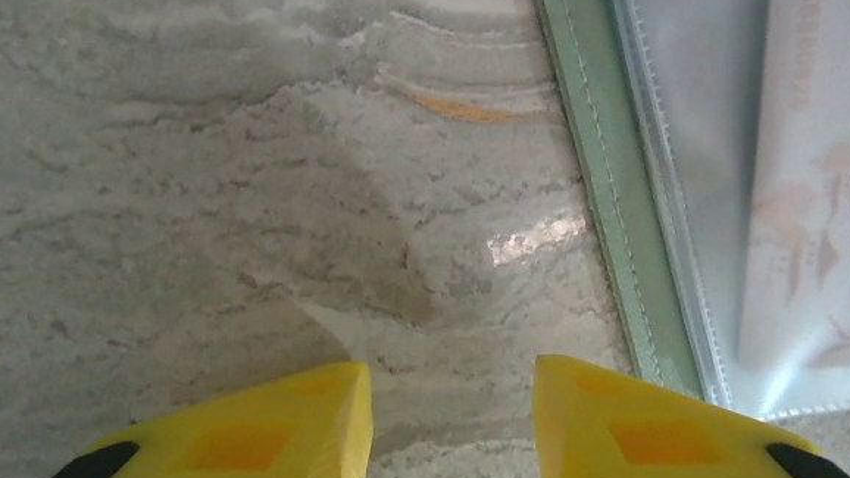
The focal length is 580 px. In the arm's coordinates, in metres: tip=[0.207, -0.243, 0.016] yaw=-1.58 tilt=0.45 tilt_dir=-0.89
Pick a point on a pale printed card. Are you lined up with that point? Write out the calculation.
Pale printed card: pixel (834, 109)
Where the gripper would land: (440, 372)
Gap right in the image ~ 0.059 m
Gap up in the image ~ 0.044 m
Image right, in the arm's axes = (cos(yaw), sin(yaw)) = (cos(-1.58), sin(-1.58)) = (-0.009, -1.000)
Image up, in the arm's axes = (-sin(yaw), cos(yaw)) = (1.000, -0.009)
Move = gap right * image right + gap up * image up = 0.059 * (-0.009, -1.000) + 0.044 * (1.000, -0.009) = (0.043, -0.059) m
Target = tip + move = (0.207, -0.243) + (0.043, -0.059) = (0.250, -0.302) m
Distance to move = sqrt(0.043**2 + (-0.059)**2) = 0.073 m
Lined up (within 0.02 m)? 0.073 >= 0.02, so no
